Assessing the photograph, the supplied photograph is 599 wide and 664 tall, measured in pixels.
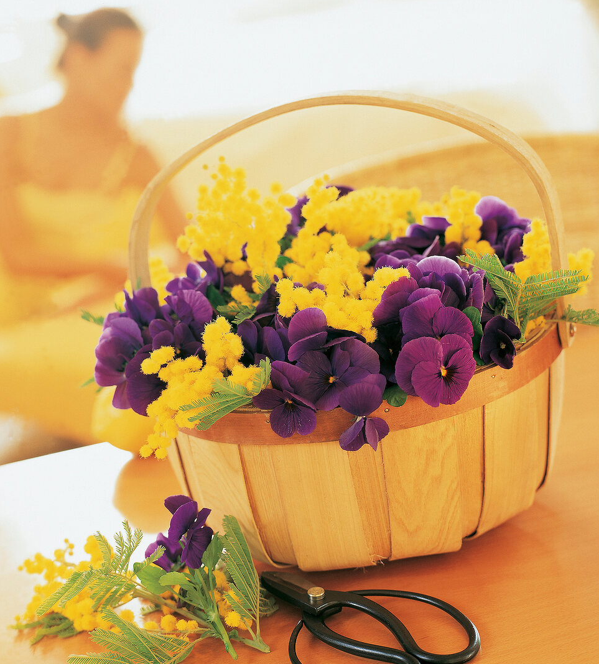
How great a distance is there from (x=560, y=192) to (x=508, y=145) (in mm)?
737

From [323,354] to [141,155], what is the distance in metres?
1.39

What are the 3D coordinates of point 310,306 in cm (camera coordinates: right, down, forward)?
(1, -2, 48)

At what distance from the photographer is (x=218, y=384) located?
45 cm

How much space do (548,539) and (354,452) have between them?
24 centimetres

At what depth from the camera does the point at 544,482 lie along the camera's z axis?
2.03 feet

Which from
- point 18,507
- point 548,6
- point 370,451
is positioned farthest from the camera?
point 548,6

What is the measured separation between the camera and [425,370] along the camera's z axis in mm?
442

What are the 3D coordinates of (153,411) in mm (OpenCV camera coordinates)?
(-114, 62, 491)

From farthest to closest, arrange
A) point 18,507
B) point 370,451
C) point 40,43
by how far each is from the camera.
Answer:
1. point 40,43
2. point 18,507
3. point 370,451

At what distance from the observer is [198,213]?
0.67m

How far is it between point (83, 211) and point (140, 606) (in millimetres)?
1264

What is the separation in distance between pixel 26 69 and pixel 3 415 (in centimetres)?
85

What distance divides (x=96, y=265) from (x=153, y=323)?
45.2 inches

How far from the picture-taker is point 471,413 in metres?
0.50

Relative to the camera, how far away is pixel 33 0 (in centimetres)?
147

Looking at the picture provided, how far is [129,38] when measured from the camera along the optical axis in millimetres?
1603

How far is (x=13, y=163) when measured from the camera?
5.06 ft

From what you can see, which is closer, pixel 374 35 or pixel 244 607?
pixel 244 607

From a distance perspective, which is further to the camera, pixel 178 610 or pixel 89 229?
pixel 89 229

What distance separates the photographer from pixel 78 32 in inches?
62.1

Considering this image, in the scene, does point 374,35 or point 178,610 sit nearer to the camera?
point 178,610

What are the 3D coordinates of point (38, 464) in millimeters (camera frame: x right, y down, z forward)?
(-381, 194, 913)
